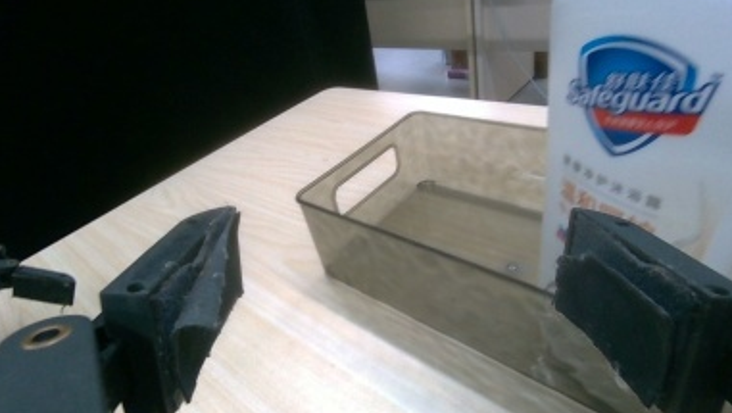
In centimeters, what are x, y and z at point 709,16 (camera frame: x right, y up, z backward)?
(9.1, 5.0, -11.0)

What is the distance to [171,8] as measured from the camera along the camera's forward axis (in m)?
1.199

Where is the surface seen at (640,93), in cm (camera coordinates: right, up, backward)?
(8.7, 3.6, -13.2)

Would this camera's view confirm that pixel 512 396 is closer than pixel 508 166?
Yes

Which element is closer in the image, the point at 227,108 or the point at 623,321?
the point at 623,321

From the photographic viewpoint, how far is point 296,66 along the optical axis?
1558 mm

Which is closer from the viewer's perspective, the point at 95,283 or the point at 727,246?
the point at 727,246

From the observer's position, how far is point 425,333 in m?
0.280

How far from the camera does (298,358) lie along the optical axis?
0.283 m

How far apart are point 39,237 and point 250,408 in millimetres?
1140

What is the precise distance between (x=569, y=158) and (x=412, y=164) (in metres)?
0.231

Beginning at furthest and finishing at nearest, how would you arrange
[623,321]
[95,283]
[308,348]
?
[95,283] → [308,348] → [623,321]

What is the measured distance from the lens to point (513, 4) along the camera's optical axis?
156.3cm

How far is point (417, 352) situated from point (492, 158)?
17.9cm

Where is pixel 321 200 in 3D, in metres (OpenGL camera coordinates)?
(-0.034, 0.005, -0.320)

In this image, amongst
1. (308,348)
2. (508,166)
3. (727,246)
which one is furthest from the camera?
(508,166)

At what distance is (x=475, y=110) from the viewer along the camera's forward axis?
0.546m

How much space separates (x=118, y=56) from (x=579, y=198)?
128.3 centimetres

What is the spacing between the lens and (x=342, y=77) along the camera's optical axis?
5.087ft

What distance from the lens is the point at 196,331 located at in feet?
0.233

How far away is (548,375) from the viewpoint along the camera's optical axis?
8.94 inches

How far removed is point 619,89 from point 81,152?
129.2 centimetres

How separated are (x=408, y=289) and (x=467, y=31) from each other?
66.16 inches
